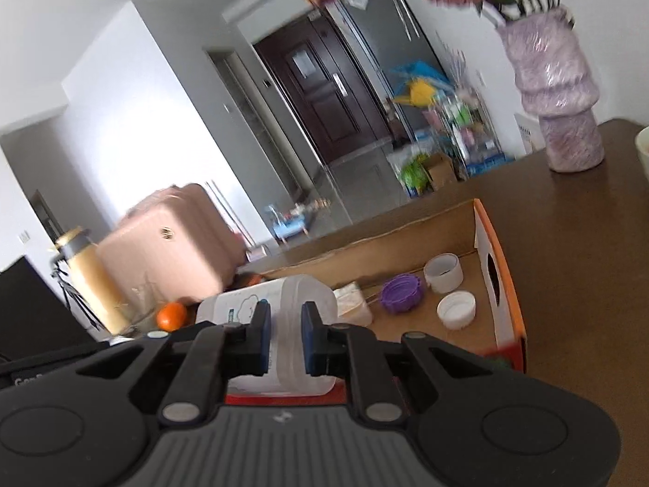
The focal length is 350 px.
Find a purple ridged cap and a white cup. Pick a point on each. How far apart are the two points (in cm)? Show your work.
Purple ridged cap: pixel (403, 293), depth: about 37.5 cm
White cup: pixel (444, 274), depth: about 35.0 cm
Difference across the image: about 4.7 cm
Depth difference = 37.5 - 35.0 = 2.5 cm
Distance = sqrt(difference across the image^2 + depth difference^2) = sqrt(4.7^2 + 2.5^2) = 5.3 cm
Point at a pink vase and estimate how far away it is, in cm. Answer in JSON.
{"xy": [555, 81], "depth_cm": 32.5}
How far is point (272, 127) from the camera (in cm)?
421.5
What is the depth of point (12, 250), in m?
2.202
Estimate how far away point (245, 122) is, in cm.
353.4
